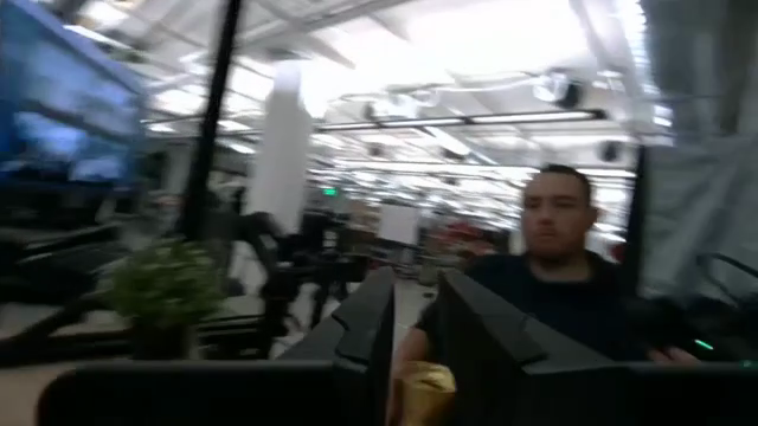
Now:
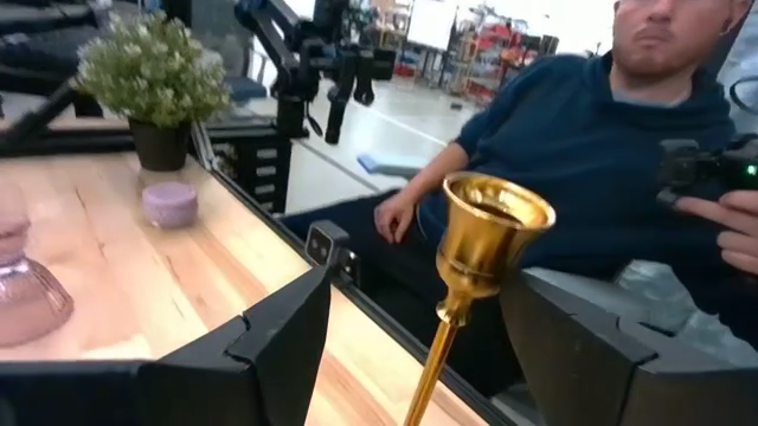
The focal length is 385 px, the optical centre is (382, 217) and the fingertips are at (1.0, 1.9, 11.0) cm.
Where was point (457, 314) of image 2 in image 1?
out of view
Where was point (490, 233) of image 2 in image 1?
[429, 404]
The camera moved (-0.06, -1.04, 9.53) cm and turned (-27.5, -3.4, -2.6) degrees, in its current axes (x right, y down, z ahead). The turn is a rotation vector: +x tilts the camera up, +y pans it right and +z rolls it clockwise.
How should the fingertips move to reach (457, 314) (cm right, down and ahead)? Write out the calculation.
Match in image 1: out of view, so can't triangulate
Depth by eye ~ 11.2 cm
Right of the camera = (x - centre x) * depth / focal length = (457 - 382) * 11.2 / 385 = 2.2 cm
Down from the camera = (y - centre y) * depth / focal length = (314 - 217) * 11.2 / 385 = 2.8 cm
Offset = (right, down, depth) - fingertips = (2.2, 2.8, 11.2) - (1.0, 1.9, 11.0) = (1.2, 0.9, 0.2) cm
Would closing now pinch that exact spot? yes
